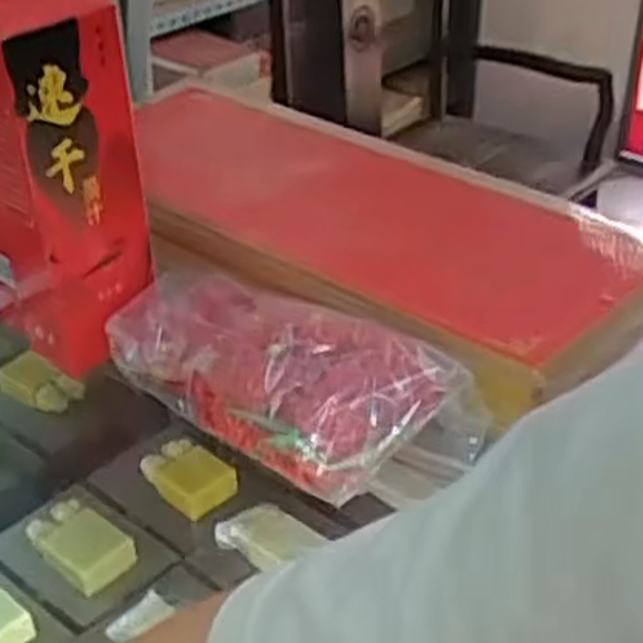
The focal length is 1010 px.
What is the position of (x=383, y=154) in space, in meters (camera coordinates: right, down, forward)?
(0.044, -0.118, 0.744)

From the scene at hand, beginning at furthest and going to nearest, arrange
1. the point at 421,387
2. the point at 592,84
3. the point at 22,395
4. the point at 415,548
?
the point at 592,84
the point at 22,395
the point at 421,387
the point at 415,548

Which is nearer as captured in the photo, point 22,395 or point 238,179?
point 238,179

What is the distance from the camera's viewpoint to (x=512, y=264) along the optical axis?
0.707m

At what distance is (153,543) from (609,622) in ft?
2.187

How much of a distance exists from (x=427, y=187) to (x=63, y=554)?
0.403m

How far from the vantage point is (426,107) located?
7.767 feet

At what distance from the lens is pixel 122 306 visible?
2.094ft

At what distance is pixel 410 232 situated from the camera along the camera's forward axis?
0.713m

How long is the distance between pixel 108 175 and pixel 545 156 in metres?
1.607

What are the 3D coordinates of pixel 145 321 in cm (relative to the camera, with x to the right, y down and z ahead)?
(-10.7, 0.0, 61.3)

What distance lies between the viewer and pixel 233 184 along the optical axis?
0.841m

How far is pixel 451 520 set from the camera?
0.244m

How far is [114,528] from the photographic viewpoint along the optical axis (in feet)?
2.672

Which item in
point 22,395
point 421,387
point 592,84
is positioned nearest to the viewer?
point 421,387

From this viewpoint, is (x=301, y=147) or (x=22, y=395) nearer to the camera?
(x=301, y=147)

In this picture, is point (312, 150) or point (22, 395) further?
point (22, 395)

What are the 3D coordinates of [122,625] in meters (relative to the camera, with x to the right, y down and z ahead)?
(-0.148, 0.227, 0.734)

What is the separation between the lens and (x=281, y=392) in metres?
0.545

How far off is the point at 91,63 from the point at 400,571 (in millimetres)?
398

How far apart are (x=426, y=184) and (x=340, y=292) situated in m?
0.150

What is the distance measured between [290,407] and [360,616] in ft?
0.951

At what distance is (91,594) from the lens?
0.787 meters
